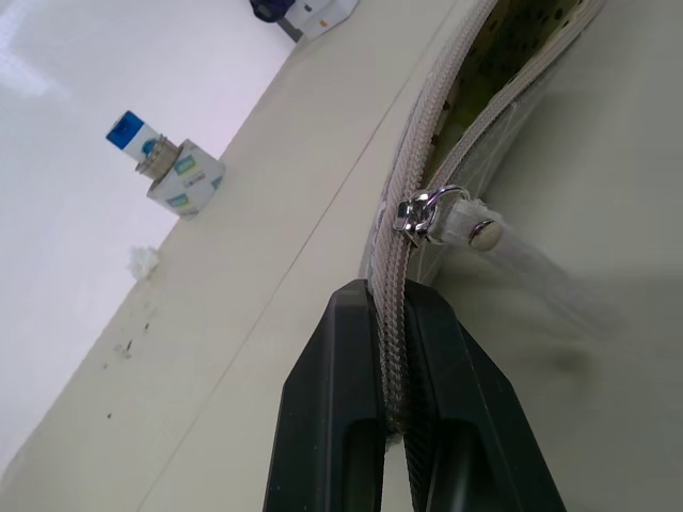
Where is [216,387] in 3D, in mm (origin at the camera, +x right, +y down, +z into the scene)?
(-89, 94, 301)

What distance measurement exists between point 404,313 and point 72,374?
2.278ft

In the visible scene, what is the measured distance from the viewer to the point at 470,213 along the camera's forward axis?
0.255ft

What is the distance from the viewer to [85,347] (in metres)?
0.62

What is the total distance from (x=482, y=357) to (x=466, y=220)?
2.5 cm

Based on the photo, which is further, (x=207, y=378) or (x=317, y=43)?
(x=317, y=43)

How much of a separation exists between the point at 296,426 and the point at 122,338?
1.785 ft

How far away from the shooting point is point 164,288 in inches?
19.87

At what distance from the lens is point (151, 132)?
495 millimetres

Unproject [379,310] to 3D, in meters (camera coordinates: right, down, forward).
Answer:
(0.007, 0.010, 0.076)

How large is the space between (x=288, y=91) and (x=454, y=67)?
535mm

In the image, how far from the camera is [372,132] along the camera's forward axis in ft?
1.09

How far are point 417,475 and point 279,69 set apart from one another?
0.71 meters

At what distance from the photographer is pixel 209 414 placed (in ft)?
0.94

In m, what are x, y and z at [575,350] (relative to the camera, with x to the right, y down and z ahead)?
(0.071, 0.028, 0.126)

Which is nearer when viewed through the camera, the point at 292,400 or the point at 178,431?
the point at 292,400

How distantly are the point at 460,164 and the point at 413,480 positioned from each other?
62 mm

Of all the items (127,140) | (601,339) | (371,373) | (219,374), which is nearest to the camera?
(371,373)

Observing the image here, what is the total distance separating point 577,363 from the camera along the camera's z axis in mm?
124

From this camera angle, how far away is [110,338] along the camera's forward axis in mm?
558

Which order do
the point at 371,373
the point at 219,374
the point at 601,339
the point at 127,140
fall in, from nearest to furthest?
1. the point at 371,373
2. the point at 601,339
3. the point at 219,374
4. the point at 127,140

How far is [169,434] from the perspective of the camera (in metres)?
0.32

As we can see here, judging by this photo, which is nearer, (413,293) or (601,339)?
(413,293)
